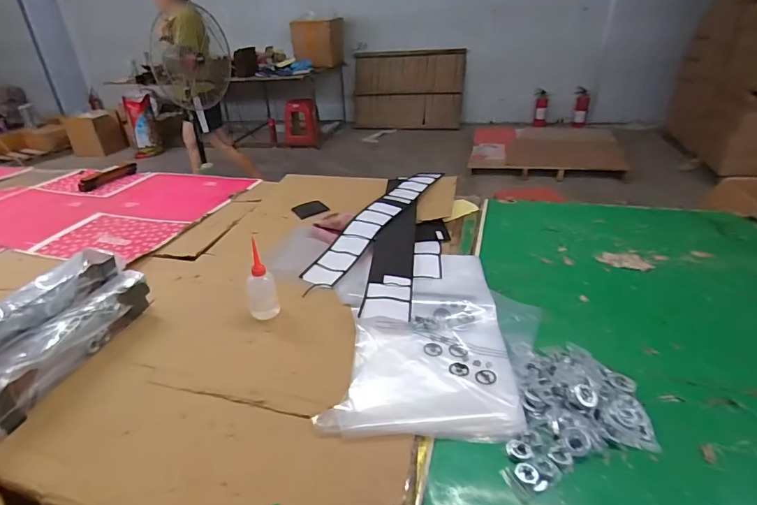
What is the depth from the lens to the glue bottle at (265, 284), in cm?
87.5
